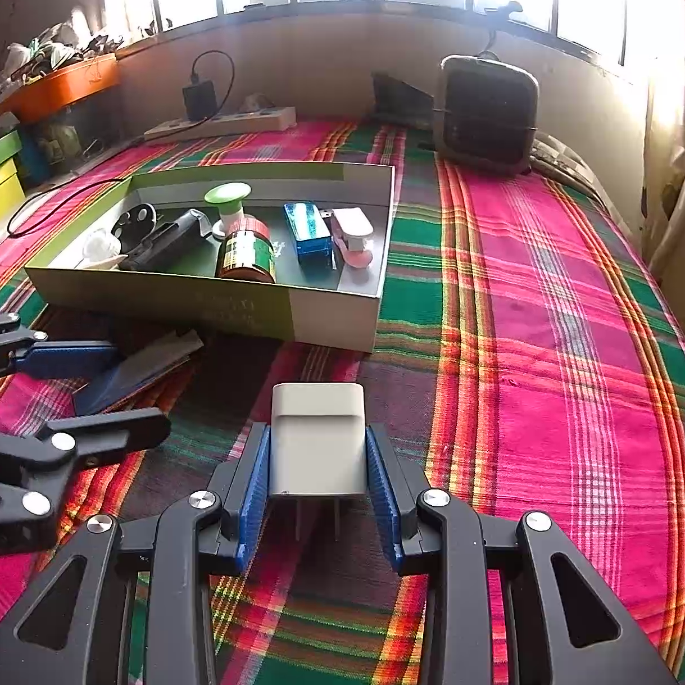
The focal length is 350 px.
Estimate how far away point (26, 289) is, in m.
0.23
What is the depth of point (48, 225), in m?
0.31
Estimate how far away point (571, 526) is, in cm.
9.7
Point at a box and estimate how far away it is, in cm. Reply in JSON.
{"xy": [216, 307], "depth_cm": 16.0}
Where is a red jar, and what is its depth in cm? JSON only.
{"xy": [246, 250], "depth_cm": 16.4}
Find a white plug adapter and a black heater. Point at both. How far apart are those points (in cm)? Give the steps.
White plug adapter: pixel (318, 419), depth ≈ 11.4 cm
Black heater: pixel (485, 113), depth ≈ 27.0 cm
Difference in the image plane ≈ 32.5 cm
Depth difference = 27.0 - 11.4 = 15.6 cm
Total distance = √(difference in the image plane² + depth difference²) = √(32.5² + 15.6²) = 36.1 cm
